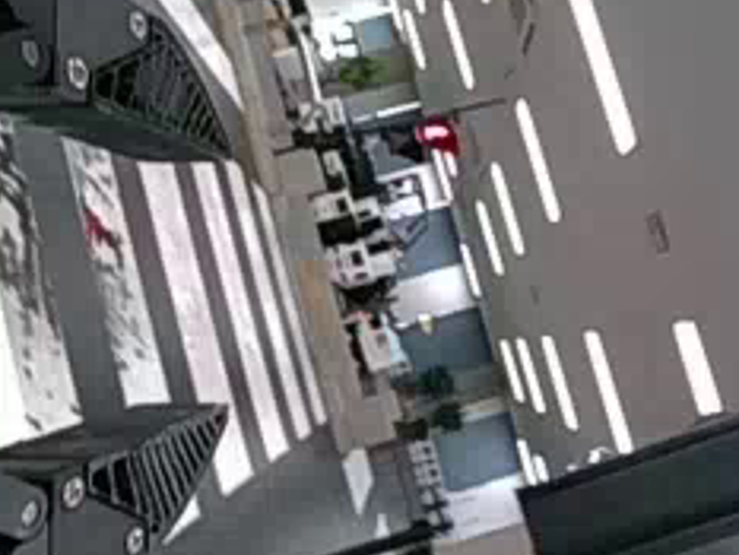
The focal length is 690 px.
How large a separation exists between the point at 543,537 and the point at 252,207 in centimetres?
458.3

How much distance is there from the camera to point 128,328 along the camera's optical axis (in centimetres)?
266.8

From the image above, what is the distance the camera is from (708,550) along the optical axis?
1.499 meters

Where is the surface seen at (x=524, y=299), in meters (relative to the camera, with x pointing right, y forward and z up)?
(2.105, 9.076, -0.300)

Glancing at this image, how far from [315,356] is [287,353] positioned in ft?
4.514

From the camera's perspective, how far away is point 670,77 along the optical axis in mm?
3465

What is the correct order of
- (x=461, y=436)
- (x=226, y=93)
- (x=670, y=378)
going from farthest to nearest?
(x=461, y=436), (x=226, y=93), (x=670, y=378)

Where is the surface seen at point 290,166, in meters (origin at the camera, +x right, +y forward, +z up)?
(-0.750, 6.877, 1.087)

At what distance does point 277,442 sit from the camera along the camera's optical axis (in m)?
4.311

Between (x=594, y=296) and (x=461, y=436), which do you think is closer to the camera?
(x=594, y=296)

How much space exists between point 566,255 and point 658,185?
104.12 inches

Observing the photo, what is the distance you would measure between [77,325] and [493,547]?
1734 millimetres

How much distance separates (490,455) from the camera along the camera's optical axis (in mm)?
12036

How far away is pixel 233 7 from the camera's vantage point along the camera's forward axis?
6.988 m

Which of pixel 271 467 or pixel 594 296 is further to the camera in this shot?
pixel 594 296

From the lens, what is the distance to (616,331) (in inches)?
218.89

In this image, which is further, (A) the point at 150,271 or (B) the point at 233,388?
(B) the point at 233,388

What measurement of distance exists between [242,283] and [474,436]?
27.796 feet

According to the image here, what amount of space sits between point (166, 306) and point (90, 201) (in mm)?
633

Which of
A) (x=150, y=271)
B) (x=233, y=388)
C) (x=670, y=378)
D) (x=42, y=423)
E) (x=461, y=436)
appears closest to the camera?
(x=42, y=423)

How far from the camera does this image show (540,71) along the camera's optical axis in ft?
19.023

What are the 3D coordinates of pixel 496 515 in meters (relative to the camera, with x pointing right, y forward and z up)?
(2.058, 10.861, -3.845)

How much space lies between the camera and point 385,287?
33.142 ft
